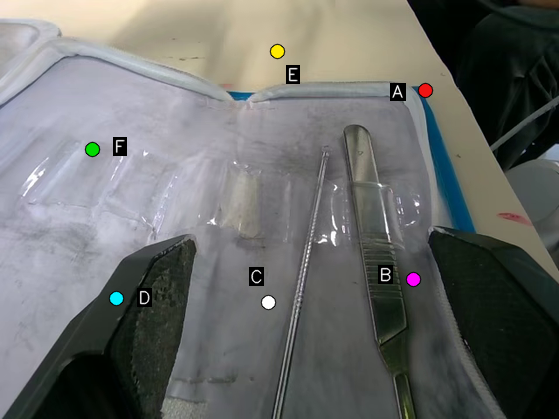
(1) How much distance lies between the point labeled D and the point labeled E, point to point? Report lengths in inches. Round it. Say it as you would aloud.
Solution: eight inches
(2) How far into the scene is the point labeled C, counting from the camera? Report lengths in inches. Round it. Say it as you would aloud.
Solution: four inches
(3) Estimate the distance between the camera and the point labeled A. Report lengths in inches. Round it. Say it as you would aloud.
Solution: seven inches
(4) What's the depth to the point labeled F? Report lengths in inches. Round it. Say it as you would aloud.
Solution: five inches
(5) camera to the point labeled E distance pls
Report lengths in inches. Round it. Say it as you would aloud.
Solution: nine inches
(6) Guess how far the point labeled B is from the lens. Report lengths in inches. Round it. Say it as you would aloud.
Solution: four inches
